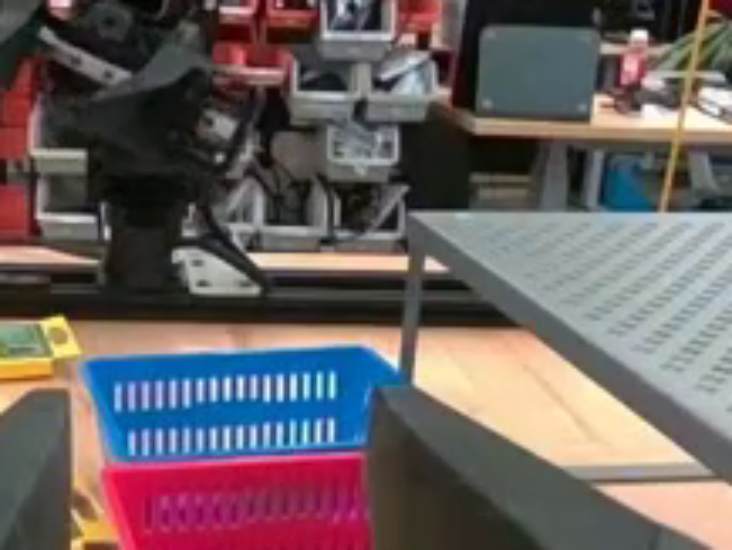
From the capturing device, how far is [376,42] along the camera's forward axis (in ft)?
7.480

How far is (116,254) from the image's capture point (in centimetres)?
75.5

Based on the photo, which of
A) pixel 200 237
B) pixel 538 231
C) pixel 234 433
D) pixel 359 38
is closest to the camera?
pixel 538 231

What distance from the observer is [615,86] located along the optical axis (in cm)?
270.3

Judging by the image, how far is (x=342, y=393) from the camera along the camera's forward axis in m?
0.580

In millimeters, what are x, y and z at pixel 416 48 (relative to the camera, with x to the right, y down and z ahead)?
(94, -474, 2363)

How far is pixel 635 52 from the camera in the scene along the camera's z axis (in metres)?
2.846

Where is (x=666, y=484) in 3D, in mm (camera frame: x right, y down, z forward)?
(145, 105, 603)

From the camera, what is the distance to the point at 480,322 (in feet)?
2.655

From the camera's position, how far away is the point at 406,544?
3.83 inches

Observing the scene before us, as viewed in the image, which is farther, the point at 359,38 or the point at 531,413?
the point at 359,38

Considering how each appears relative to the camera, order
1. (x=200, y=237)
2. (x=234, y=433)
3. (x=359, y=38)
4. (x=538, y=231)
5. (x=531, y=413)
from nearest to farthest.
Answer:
1. (x=538, y=231)
2. (x=234, y=433)
3. (x=531, y=413)
4. (x=200, y=237)
5. (x=359, y=38)

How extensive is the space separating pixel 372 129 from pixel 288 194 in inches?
9.80

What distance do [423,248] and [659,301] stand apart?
0.119m

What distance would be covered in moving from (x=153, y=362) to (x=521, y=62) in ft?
6.164

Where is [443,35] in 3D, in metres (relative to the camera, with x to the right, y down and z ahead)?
(0.153, -0.512, 2.423)

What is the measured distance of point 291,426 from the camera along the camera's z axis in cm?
57.6

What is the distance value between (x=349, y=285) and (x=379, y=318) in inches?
1.96

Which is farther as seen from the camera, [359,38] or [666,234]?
[359,38]

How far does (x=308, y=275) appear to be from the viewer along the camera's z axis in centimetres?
83.3

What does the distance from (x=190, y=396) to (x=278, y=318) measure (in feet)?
0.723

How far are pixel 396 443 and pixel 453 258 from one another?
14.97 inches

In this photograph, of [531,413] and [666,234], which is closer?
[666,234]
